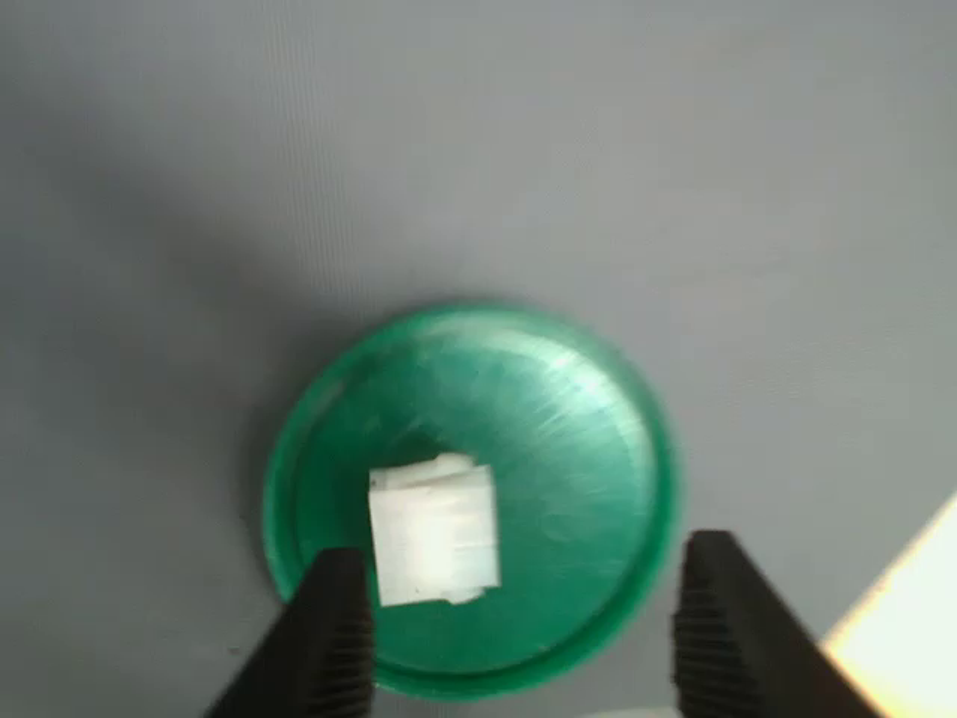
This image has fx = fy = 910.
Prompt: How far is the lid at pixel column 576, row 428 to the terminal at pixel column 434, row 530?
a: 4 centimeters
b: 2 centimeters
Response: a: 4 centimeters

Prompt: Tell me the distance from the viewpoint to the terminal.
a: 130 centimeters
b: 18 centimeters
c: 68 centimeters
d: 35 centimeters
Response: b: 18 centimeters

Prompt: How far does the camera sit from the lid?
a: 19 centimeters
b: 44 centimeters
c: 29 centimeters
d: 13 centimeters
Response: a: 19 centimeters

